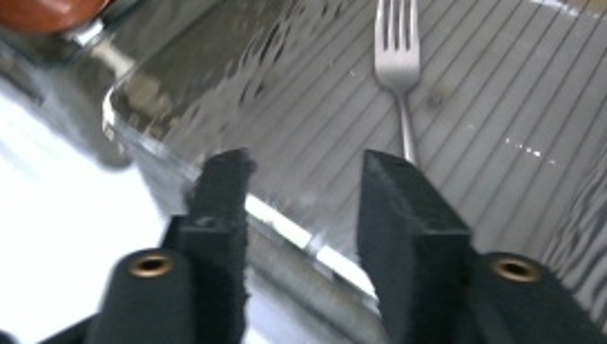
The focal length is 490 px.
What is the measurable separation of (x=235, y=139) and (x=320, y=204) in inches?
2.11

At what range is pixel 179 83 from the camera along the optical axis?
18.6cm

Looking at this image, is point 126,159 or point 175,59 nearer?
point 175,59

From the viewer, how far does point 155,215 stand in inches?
8.57

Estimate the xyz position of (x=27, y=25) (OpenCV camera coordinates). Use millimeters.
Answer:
(-147, -78, 242)

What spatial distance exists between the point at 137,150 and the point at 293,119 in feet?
0.337

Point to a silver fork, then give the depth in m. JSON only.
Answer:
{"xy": [396, 52], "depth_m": 0.262}

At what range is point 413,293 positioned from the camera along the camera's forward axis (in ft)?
0.250

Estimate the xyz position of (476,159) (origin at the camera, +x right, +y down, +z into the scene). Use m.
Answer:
(0.080, -0.006, 0.236)

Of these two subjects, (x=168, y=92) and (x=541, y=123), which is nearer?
(x=168, y=92)

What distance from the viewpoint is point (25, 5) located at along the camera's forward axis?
0.801 ft

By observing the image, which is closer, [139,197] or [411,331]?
[411,331]

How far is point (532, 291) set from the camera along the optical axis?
67 mm

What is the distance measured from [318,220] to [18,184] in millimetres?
146

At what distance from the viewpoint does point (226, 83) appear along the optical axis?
219 mm

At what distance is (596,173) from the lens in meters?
0.216

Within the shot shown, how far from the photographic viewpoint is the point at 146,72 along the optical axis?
164mm

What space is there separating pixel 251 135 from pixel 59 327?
12.1 centimetres
